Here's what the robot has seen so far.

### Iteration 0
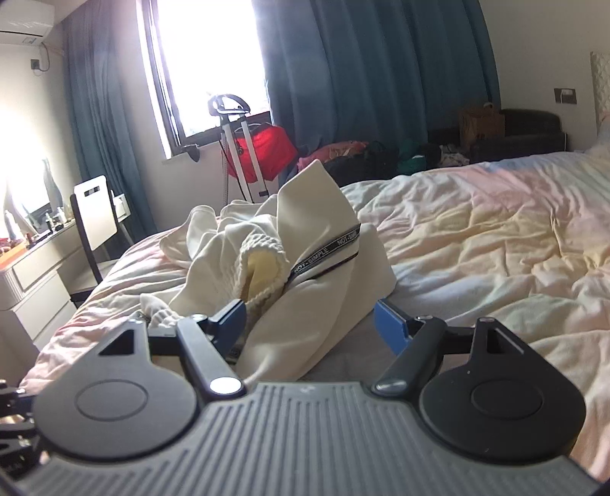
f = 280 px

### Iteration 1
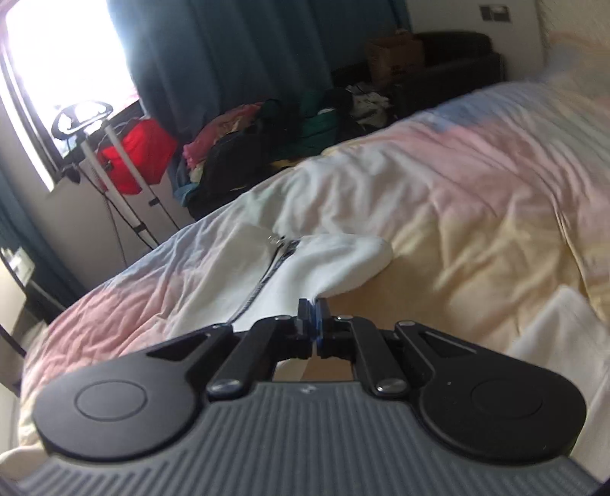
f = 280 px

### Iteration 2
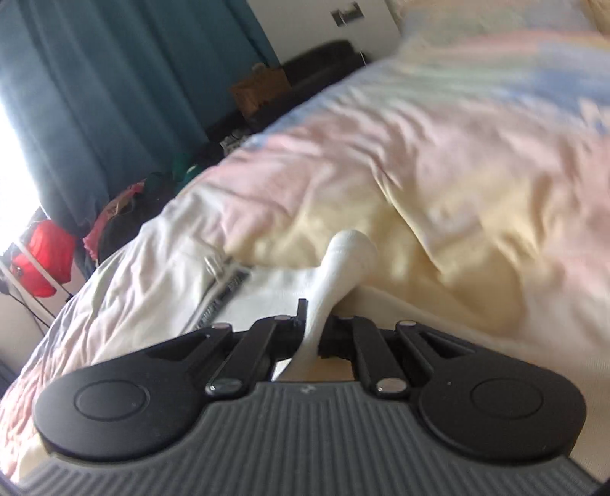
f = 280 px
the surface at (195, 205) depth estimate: 16 in
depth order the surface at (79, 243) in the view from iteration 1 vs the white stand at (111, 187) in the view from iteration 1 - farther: the surface at (79, 243) in the view from iteration 1
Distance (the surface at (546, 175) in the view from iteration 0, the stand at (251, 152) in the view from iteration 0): 49 in
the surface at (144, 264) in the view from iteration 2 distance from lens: 14 in
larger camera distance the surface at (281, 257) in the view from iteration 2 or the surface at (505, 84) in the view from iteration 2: the surface at (505, 84) in the view from iteration 2
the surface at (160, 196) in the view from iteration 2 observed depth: 36 in
